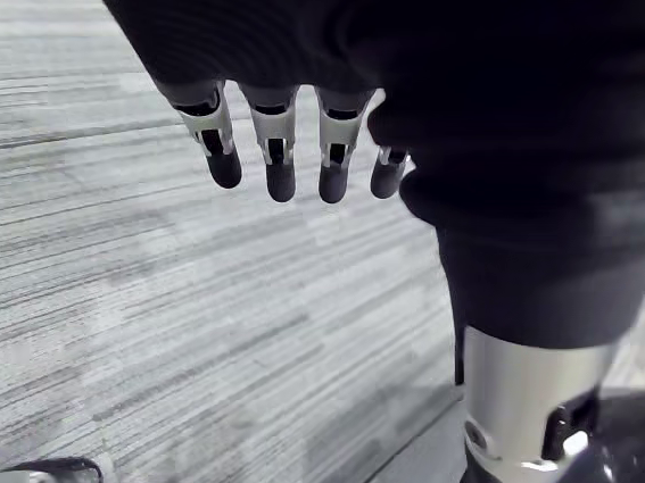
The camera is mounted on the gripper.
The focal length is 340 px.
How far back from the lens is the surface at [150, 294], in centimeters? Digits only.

59.2

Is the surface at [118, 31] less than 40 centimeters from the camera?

no

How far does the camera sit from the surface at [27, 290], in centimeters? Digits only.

52.5

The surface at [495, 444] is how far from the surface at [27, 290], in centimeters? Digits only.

63.9

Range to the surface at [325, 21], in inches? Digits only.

2.4

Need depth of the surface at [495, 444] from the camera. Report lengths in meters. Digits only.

0.089

